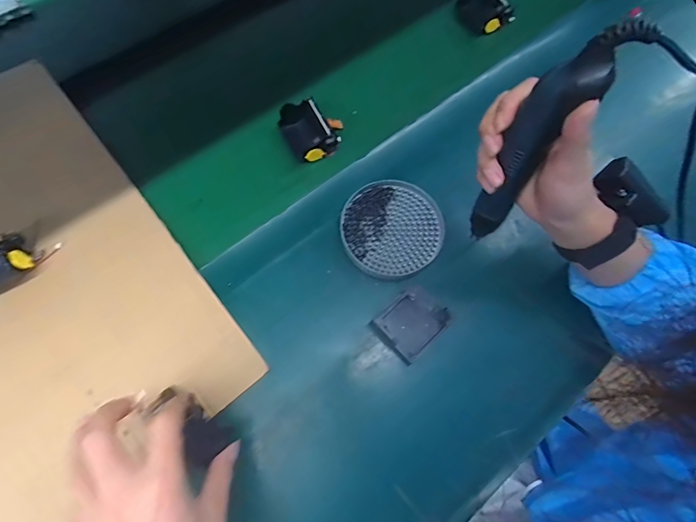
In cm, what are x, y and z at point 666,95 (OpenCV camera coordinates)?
(39.0, -20.3, 49.1)

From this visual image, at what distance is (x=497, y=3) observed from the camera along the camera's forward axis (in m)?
0.570

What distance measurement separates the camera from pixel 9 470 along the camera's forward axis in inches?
14.44

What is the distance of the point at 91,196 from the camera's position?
0.473m

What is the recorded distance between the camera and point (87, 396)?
0.391 m

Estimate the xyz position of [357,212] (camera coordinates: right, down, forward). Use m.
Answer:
(0.011, -0.055, 0.458)

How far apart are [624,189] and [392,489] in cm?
35.9

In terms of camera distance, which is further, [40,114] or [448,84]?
[448,84]

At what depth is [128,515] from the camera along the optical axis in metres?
0.250

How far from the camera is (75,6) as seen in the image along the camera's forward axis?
0.605 metres

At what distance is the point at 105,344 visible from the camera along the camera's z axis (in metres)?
0.414

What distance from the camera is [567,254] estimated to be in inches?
15.14

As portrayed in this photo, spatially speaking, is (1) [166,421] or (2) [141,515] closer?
(2) [141,515]

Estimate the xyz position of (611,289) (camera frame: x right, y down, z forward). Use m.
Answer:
(0.253, 0.027, 0.385)

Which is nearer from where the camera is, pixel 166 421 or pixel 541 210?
pixel 166 421

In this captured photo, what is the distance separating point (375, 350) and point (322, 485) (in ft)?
0.473

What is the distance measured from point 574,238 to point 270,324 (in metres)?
0.303

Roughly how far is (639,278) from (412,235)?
0.705 feet

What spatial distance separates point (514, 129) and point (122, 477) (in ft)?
1.220

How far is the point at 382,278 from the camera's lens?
43.4 cm

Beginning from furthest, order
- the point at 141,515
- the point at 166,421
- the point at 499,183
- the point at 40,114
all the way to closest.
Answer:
the point at 40,114
the point at 499,183
the point at 166,421
the point at 141,515

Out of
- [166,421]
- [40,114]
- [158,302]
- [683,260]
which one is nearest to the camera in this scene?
[166,421]

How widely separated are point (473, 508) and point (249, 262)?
33.8 centimetres
